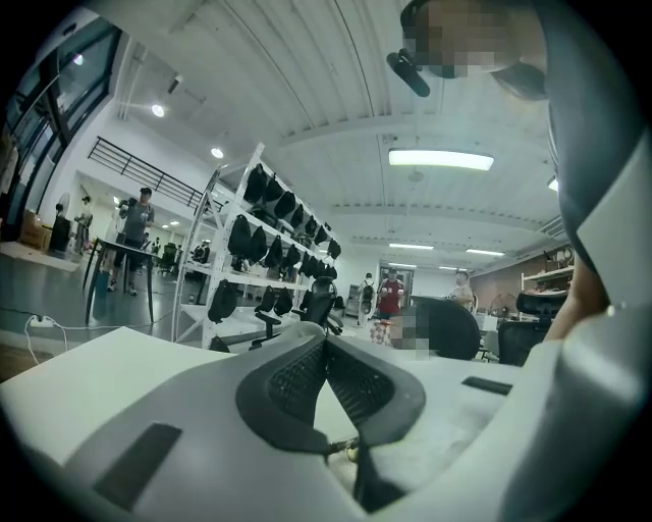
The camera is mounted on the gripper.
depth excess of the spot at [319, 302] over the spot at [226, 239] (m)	0.32
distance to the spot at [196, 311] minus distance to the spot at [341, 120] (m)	-0.40
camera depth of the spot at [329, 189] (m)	2.92
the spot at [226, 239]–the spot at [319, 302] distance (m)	0.79
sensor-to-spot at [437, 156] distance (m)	1.25
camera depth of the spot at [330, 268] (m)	2.46
